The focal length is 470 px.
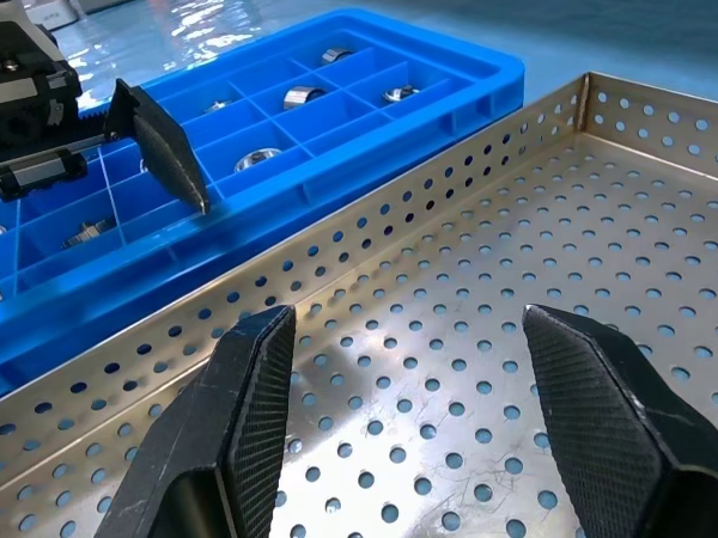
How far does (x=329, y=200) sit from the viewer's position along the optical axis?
240 mm

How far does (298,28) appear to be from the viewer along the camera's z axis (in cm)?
40.2

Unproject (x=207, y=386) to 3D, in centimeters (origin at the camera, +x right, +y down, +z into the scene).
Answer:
(-2.3, 1.8, 7.0)

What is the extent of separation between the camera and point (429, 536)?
157 millimetres

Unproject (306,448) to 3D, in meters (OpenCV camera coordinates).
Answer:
(-0.021, 0.073, 0.188)

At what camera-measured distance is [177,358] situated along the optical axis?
21.8 centimetres

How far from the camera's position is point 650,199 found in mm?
257

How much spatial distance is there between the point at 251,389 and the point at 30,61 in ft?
0.559

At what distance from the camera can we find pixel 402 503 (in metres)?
0.168

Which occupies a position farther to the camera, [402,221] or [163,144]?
[402,221]

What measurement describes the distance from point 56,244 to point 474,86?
26.3cm

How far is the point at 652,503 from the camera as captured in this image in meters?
0.060

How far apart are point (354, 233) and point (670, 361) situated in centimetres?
15.1

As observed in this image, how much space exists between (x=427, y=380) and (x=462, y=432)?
1.08 inches

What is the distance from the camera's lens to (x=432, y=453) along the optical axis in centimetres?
17.9

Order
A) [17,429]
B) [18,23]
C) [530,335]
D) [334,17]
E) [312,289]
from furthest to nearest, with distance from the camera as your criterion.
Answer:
[334,17] → [312,289] → [17,429] → [18,23] → [530,335]

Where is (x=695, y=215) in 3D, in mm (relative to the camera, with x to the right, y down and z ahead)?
(177, -28, 244)

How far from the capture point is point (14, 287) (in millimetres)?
238

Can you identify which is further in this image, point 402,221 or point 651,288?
point 402,221

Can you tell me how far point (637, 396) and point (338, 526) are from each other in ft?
0.436

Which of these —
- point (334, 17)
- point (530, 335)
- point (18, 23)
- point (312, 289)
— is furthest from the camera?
point (334, 17)

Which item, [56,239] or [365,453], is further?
[56,239]

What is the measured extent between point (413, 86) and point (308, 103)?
0.268 feet
